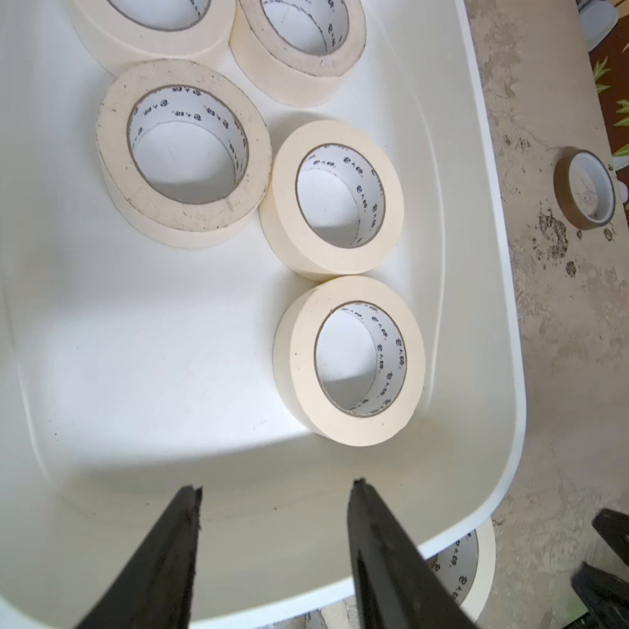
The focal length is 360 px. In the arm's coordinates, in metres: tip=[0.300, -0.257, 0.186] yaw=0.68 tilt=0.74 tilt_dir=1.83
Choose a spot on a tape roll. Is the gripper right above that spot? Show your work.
Tape roll: pixel (162, 92)
Where the gripper would land: (196, 427)
Offset right in the image ≈ -0.037 m
Offset up in the image ≈ 0.211 m
Image right, in the arm's axes = (cos(yaw), sin(yaw)) = (cos(0.68), sin(0.68)) = (0.778, 0.629)
Image up, in the arm's axes = (-sin(yaw), cos(yaw)) = (-0.629, 0.778)
Move = offset right × image right + offset up × image up = -0.037 × (0.778, 0.629) + 0.211 × (-0.629, 0.778) = (-0.162, 0.141) m
New position = tip + move = (0.300, -0.257) + (-0.162, 0.141) = (0.138, -0.116) m
Distance to move = √((-0.162)² + 0.141²) = 0.215 m
Lined up (within 0.02 m)? 0.215 ≥ 0.02, so no
